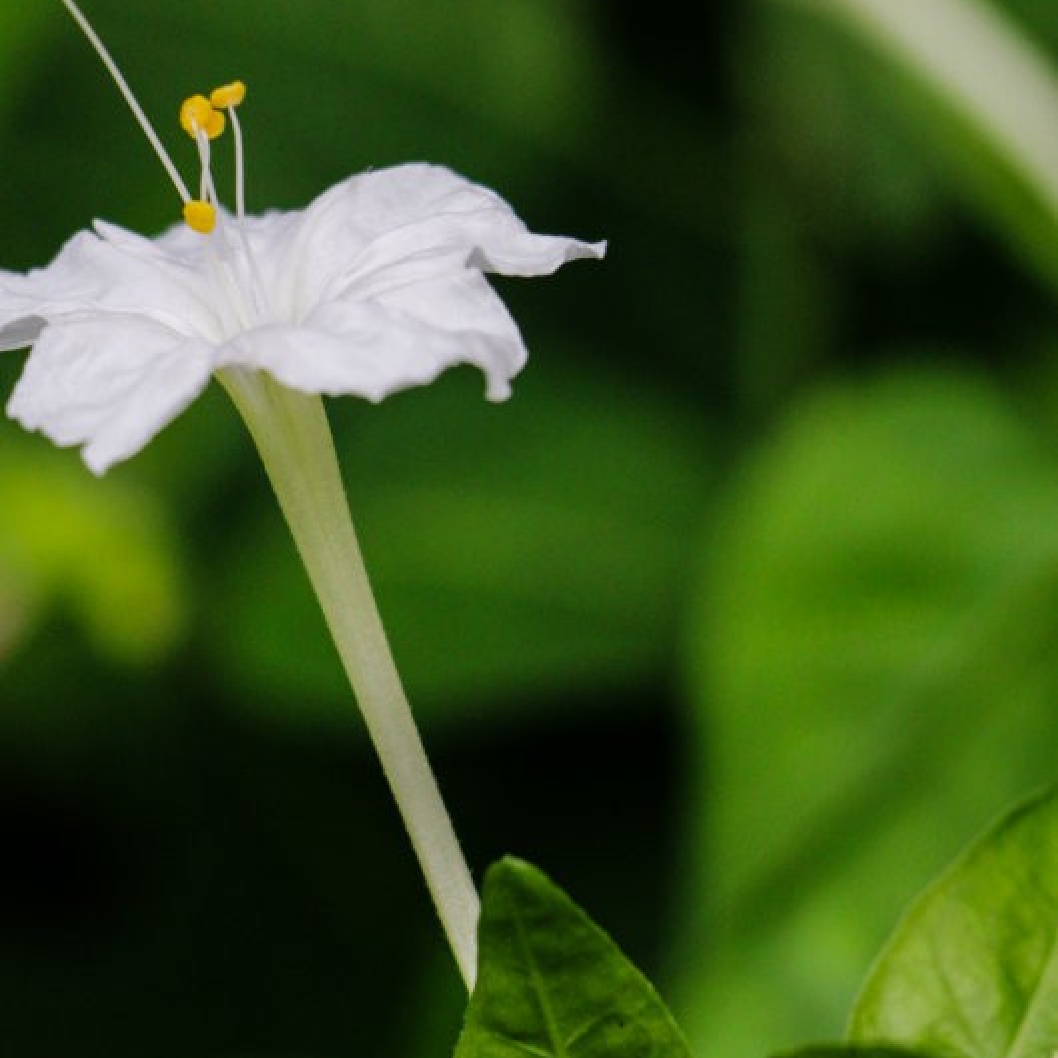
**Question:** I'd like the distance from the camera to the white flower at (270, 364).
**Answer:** 157 mm

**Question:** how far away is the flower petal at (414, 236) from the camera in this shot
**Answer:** 168 mm

